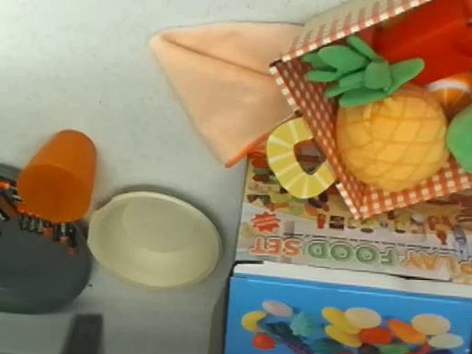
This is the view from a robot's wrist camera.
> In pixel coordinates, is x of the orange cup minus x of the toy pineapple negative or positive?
negative
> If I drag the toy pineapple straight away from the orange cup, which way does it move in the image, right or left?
right
